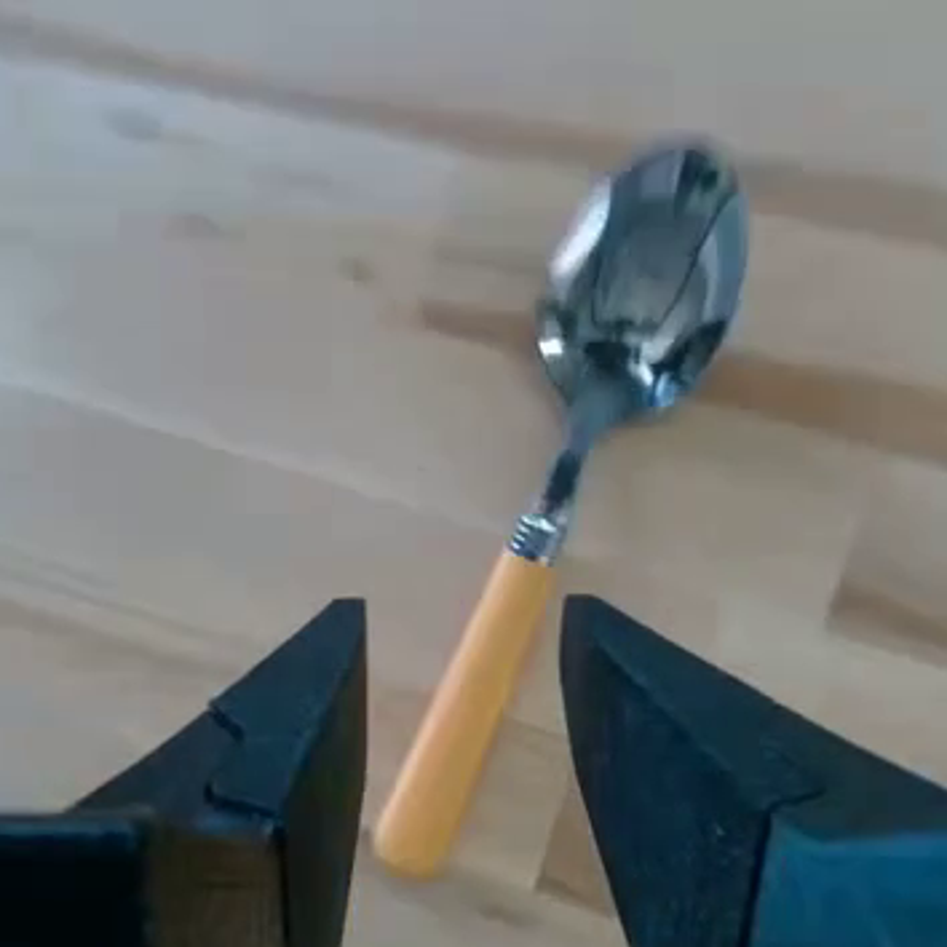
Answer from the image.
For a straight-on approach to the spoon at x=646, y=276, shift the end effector 4.4 centimeters right and 3.1 centimeters up.
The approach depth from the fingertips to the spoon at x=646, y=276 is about 9.6 centimeters.
